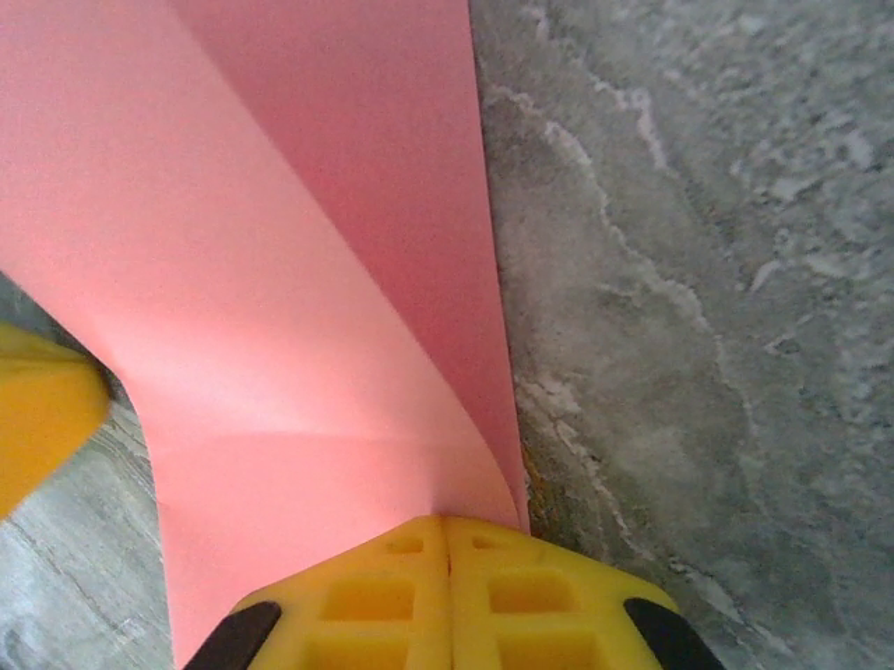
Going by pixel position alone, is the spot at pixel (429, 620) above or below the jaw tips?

below

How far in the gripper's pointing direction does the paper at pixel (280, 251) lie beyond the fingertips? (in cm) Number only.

1

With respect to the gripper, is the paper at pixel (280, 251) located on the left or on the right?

left

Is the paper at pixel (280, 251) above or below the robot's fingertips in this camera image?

above

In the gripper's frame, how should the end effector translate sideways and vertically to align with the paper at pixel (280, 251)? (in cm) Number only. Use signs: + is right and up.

-3, 5

